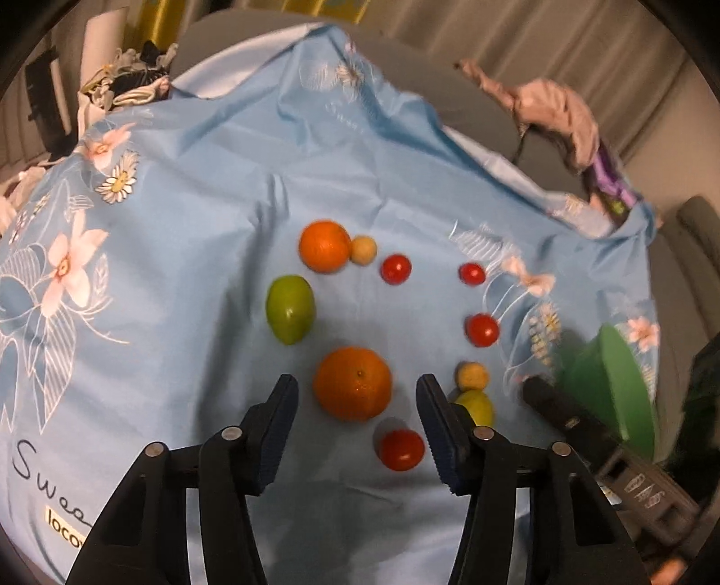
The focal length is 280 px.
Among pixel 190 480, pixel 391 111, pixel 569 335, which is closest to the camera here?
pixel 190 480

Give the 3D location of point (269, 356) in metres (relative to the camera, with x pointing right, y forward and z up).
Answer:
(-0.057, 0.171, -0.030)

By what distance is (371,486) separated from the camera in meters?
0.146

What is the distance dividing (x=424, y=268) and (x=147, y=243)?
25.5 centimetres

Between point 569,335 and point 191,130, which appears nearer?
point 191,130

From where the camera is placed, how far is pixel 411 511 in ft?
0.447

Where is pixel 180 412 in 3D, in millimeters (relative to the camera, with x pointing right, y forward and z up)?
(-102, 128, -59)

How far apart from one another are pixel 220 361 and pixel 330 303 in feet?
0.316

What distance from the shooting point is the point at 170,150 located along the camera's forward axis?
0.726ft

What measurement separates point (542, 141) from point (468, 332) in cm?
57.6

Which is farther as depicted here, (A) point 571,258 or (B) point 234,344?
(A) point 571,258

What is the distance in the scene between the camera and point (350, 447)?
0.522ft

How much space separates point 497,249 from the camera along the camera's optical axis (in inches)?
11.74

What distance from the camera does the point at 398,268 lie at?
23.0 centimetres

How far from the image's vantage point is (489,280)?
0.965 feet

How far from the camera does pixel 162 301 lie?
155 millimetres

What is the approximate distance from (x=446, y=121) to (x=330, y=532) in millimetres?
607

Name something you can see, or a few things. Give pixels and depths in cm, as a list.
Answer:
- grey rounded seat [486, 112]: 42.8 cm
- light blue flowered cloth [179, 224]: 17.8 cm
- green fruit [290, 308]: 16.6 cm
